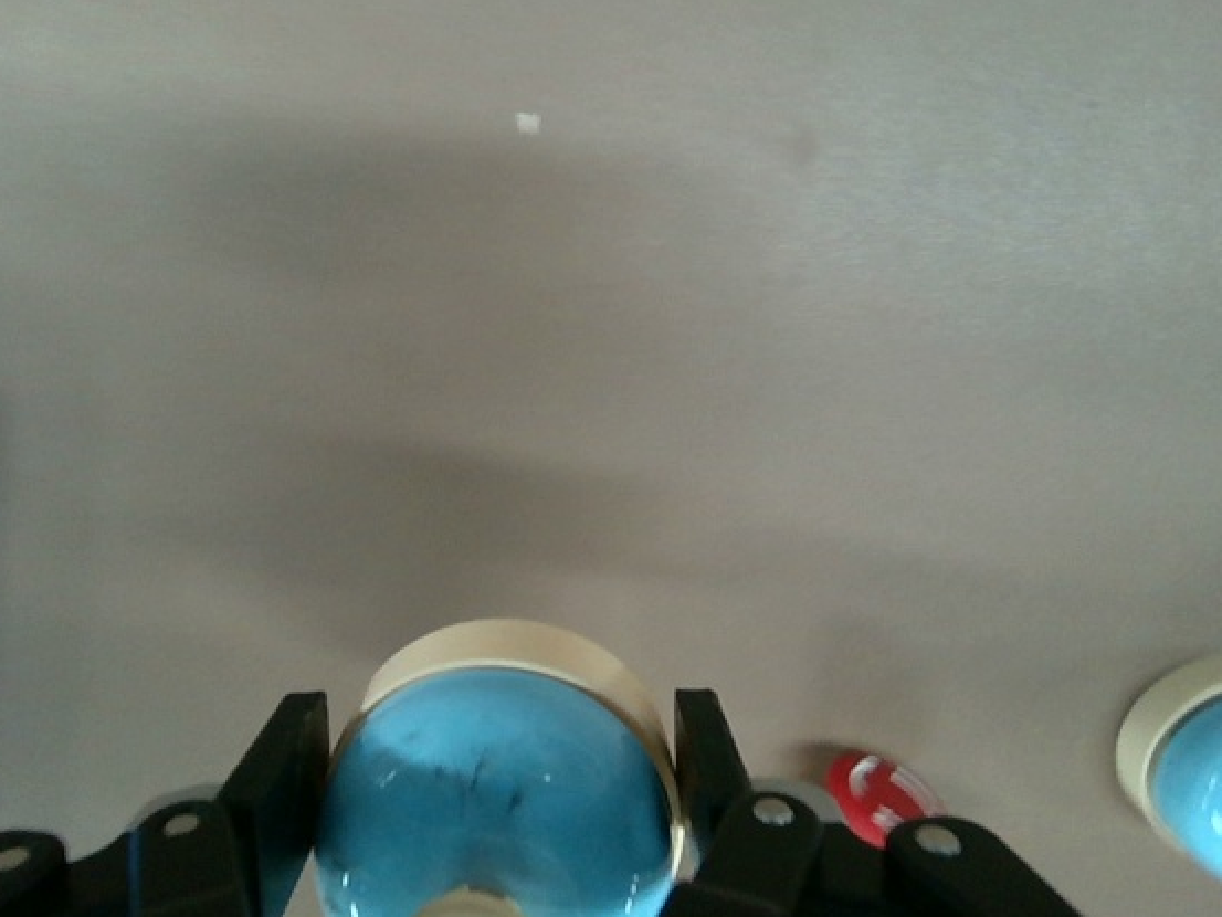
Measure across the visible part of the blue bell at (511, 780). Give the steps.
True size ≈ 5.5 cm
Endpoints: (330, 780), (675, 780)
Size in the image = 675 − 330 = 345 px
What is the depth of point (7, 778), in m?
0.290
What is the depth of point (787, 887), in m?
0.095
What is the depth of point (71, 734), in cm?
28.3
